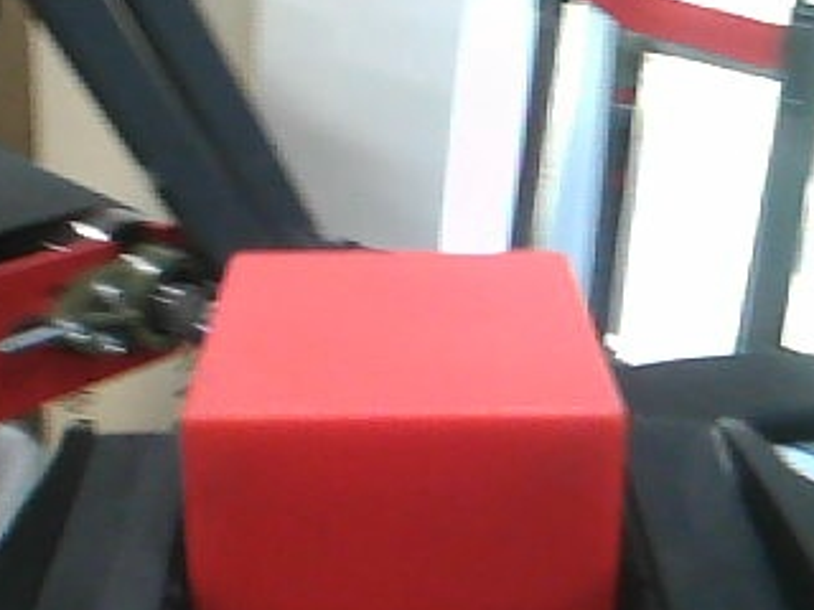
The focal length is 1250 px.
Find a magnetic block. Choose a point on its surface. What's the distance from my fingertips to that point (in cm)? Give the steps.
Where the fingertips would meet: at (390, 479), depth ≈ 12.0 cm
Magnetic block: at (400, 504), depth ≈ 9.1 cm
Ahead = object depth − fingertip depth = 9.1 − 12.0 = -2.9 cm
Right of the fingertips ≈ 0.1 cm
Down from the fingertips ≈ -0.5 cm
Total distance = √(ahead² + right² + down²) = √((-2.9)² + 0.1² + (-0.5)²) = 2.9 cm
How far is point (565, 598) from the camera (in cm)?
9.3
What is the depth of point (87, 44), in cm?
69.1
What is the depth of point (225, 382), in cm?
9.4
